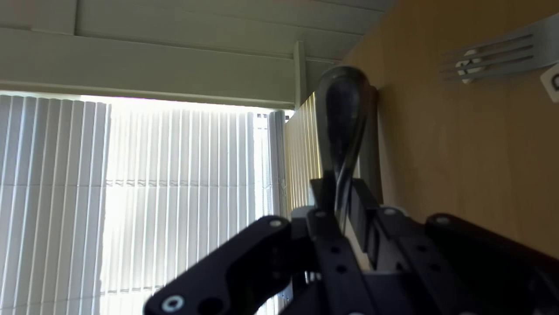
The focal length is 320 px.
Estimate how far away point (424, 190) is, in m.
0.28
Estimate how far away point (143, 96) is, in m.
0.68
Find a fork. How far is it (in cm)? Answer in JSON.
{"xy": [522, 50], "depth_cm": 19.6}
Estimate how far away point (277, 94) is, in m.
0.76
